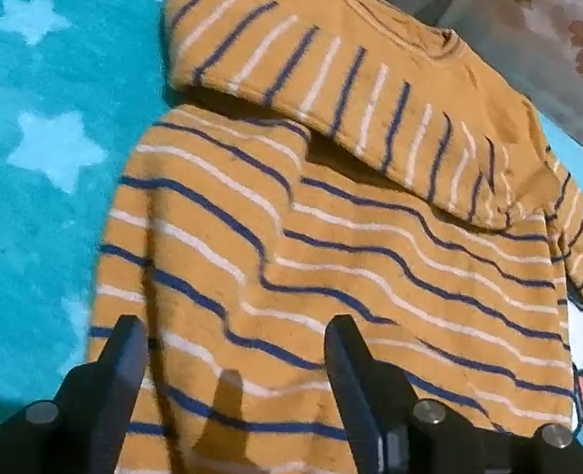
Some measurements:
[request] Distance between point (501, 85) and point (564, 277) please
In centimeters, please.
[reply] 22.7 cm.
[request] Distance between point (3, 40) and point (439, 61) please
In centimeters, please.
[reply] 39.8 cm.
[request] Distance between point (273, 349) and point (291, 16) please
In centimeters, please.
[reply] 24.1 cm.
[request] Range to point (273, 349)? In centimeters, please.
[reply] 19.8 cm.
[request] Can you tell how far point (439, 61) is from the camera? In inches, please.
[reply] 16.5 in.
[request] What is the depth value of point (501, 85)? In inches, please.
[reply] 17.5 in.
